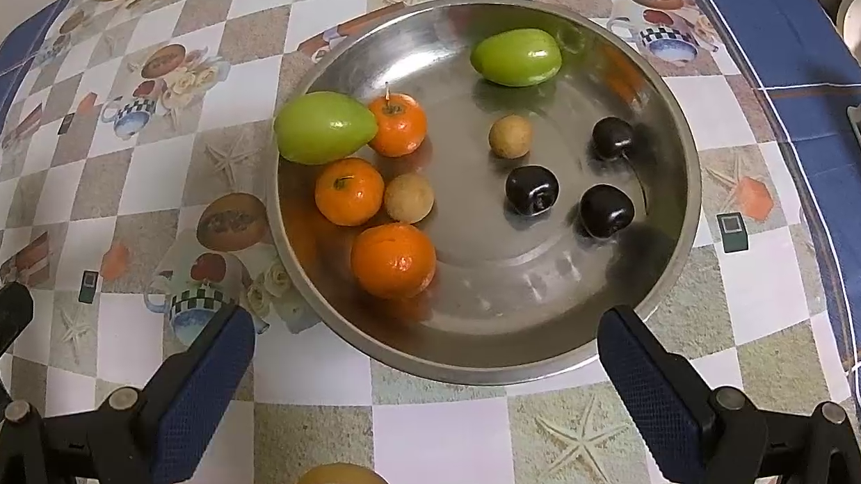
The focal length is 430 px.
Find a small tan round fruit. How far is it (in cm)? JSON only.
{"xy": [407, 202], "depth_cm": 21.8}
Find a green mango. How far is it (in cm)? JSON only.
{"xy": [322, 126], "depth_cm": 20.8}
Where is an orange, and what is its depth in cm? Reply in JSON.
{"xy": [349, 186], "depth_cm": 21.7}
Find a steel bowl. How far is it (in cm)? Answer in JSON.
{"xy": [519, 293], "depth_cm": 21.0}
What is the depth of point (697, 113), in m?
0.243
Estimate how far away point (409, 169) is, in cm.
24.8
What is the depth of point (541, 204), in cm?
21.3
